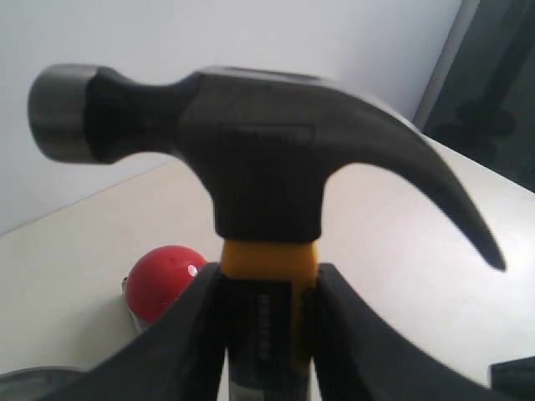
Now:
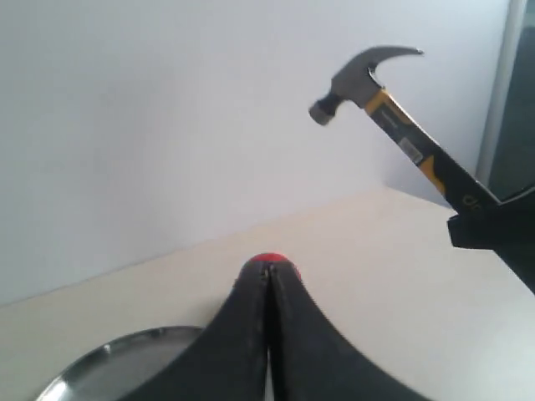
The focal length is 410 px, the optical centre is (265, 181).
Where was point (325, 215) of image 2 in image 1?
hidden
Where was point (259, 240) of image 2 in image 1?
[175, 201]
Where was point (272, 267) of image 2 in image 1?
on the gripper
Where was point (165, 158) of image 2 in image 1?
[11, 112]
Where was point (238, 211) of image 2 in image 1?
[147, 160]
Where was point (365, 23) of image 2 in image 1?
out of view
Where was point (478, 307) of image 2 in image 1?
[429, 310]
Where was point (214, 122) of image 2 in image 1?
[90, 50]
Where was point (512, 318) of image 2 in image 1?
[465, 328]
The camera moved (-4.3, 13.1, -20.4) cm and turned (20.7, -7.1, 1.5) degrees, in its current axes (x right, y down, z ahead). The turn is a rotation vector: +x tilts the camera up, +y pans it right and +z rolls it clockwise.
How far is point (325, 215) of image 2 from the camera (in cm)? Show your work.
Same point in image 1: hidden, so can't triangulate
Depth ≈ 86.6 cm
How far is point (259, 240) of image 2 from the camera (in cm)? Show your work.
Same point in image 1: (175, 201)
Lens distortion: small
Without the rotation = (175, 201) rotated by (-20.7, 7.1, -1.5) degrees = (225, 359)
Shift in y = 359 - 240 = 119 px
Pixels from centre = 359 - 181 = 178 px
Depth = (focal length × move down - pixels from centre × move ahead) / shift = (410 × 13.1 - 178 × (-20.4)) / 119 = (5371 - (-3631.2)) / 119 = 9002.2 / 119 = 75.6 cm
